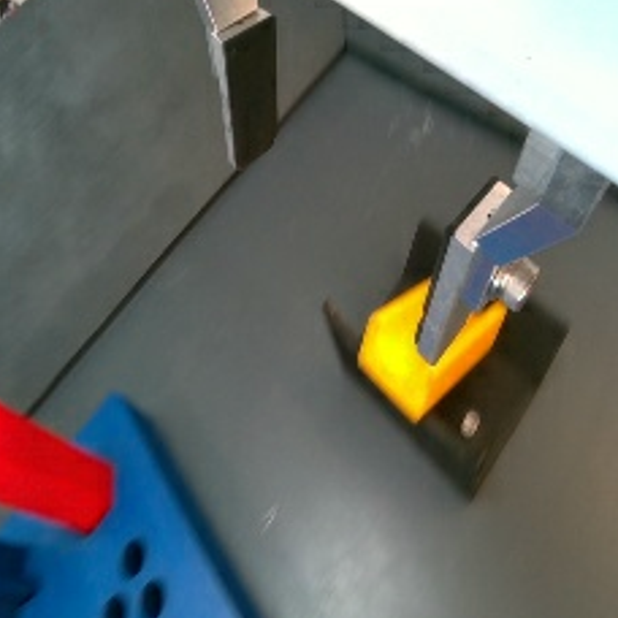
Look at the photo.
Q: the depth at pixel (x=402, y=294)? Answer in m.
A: 0.351 metres
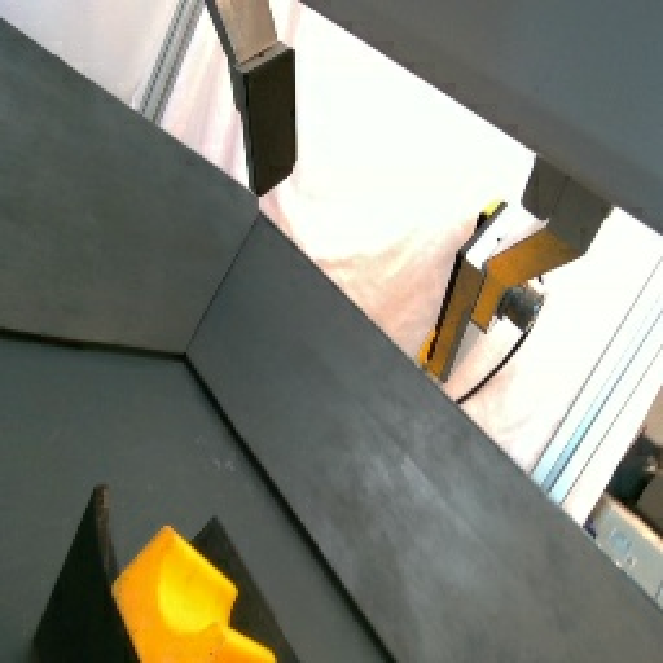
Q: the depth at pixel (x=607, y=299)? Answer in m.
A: 0.480 metres
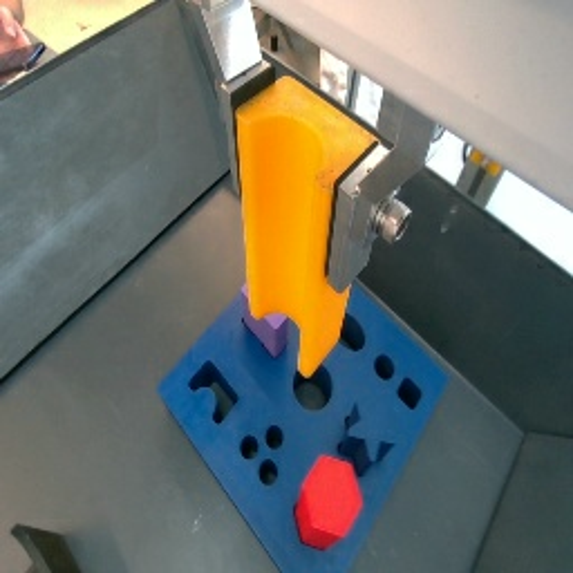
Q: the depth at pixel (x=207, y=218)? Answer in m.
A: 0.536 metres
